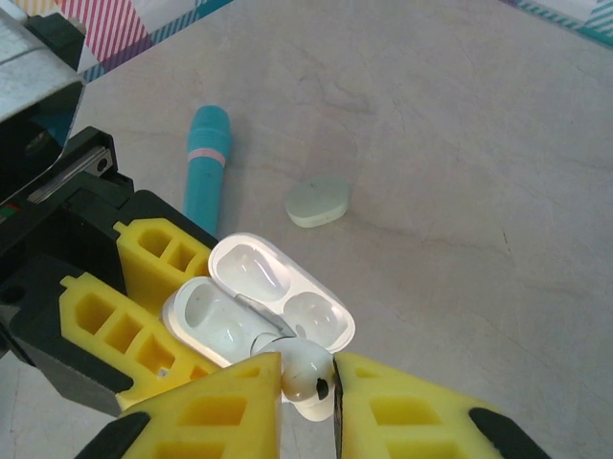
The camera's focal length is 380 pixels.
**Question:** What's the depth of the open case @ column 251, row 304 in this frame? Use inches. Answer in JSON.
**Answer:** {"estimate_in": 5.2}

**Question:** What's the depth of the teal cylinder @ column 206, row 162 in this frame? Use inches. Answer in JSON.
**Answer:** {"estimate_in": 14.5}

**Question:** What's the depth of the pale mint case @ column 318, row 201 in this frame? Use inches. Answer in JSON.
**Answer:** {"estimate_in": 13.3}

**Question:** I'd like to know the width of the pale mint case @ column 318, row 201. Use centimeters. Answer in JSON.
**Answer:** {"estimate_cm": 4.2}

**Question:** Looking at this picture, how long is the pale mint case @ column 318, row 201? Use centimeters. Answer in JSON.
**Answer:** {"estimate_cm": 5.9}

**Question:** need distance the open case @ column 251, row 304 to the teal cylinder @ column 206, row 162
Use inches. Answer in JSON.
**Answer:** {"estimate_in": 10.5}

